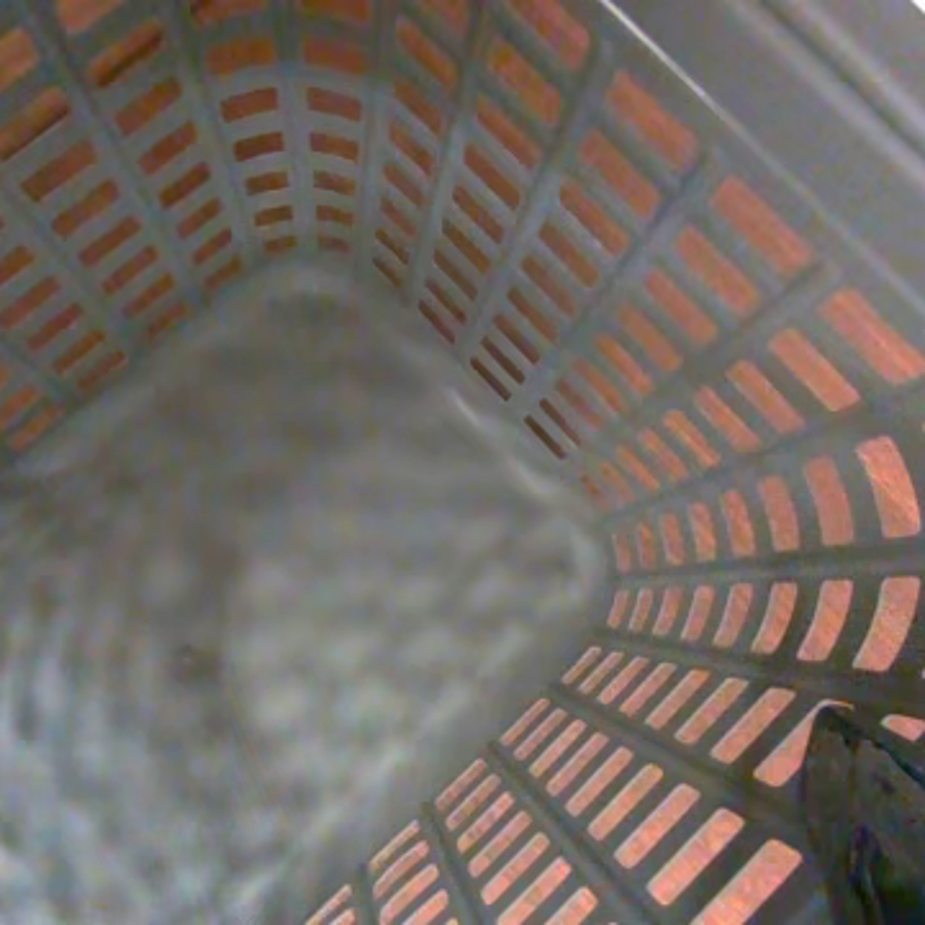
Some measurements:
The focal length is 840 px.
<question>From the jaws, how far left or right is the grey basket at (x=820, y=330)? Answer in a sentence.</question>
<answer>I'd say 9.8 centimetres right.</answer>
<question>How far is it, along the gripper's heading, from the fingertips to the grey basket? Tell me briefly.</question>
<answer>About 11.6 centimetres.</answer>
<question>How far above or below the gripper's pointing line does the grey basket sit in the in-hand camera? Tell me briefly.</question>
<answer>Target offset 1.6 centimetres up.</answer>
